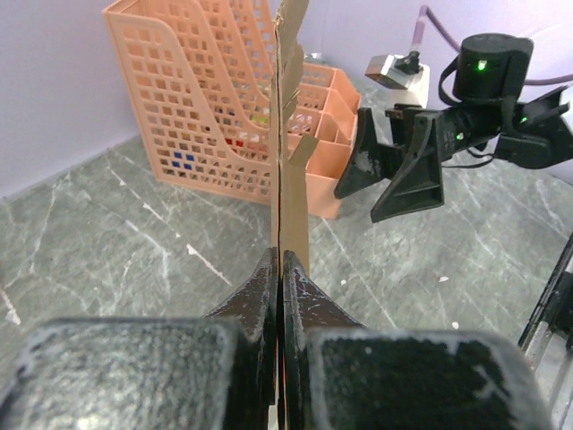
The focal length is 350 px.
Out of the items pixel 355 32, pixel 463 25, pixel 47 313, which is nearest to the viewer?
pixel 47 313

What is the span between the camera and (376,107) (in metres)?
0.795

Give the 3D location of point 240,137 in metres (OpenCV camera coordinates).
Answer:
(-0.078, -0.137, 0.603)

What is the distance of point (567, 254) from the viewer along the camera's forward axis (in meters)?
0.558

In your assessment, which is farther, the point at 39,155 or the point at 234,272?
the point at 39,155

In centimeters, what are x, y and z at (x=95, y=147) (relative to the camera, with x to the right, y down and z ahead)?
(-35.3, -13.0, 64.6)

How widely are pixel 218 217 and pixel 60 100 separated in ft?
1.042

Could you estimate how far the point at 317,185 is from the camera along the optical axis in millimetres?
526

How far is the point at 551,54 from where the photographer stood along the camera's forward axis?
616mm

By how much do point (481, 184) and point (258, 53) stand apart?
0.483 m

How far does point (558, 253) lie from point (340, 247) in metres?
0.356

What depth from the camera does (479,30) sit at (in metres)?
0.673

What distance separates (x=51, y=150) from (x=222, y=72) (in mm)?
335

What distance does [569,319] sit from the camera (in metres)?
0.474

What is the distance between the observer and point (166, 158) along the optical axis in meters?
0.563

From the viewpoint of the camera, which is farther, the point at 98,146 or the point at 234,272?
the point at 98,146

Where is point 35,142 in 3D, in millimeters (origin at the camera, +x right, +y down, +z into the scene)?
(-410, -122, 568)

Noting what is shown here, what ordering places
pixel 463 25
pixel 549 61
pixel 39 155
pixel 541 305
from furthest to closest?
1. pixel 463 25
2. pixel 549 61
3. pixel 39 155
4. pixel 541 305

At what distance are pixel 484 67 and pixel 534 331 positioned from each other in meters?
0.355

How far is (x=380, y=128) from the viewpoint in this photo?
74.7 cm

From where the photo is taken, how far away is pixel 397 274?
517 millimetres

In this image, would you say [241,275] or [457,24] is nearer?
[241,275]

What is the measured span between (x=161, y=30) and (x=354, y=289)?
409 mm
